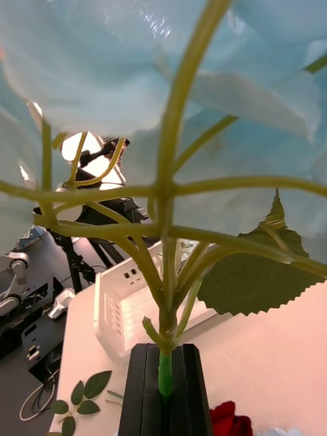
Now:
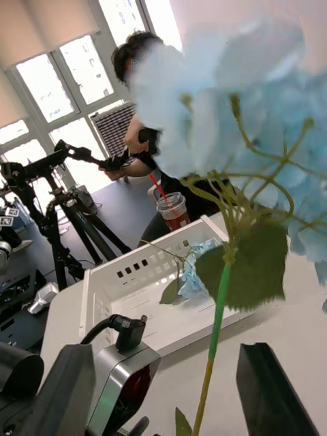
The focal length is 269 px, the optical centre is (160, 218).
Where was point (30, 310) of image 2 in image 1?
[51, 316]
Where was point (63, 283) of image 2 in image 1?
[79, 287]
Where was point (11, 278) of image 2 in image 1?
[30, 287]
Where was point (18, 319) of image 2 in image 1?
[40, 324]
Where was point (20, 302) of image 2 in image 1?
[40, 308]
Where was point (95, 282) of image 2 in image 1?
[105, 283]
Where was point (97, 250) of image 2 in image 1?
[108, 255]
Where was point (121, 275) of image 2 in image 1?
[128, 276]
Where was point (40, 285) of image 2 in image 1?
[58, 291]
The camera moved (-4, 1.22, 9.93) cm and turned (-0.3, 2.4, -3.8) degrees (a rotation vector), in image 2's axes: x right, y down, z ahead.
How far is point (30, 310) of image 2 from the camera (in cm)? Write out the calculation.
Same point in image 1: (51, 316)
Lens distortion: small
With the camera's turn undone = (51, 316) rotated by (0.3, -2.4, 3.8) degrees = (31, 308)
Disparity in y = 308 - 310 = -2 px, too small to triangulate
Estimated depth ~ 194.0 cm
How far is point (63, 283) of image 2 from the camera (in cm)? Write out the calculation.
Same point in image 1: (79, 287)
Lens distortion: small
With the camera's turn undone = (79, 287) rotated by (0.3, -2.4, 3.8) degrees = (62, 280)
Disparity in y = 280 - 283 = -3 px, too small to triangulate
Estimated depth ~ 117.0 cm
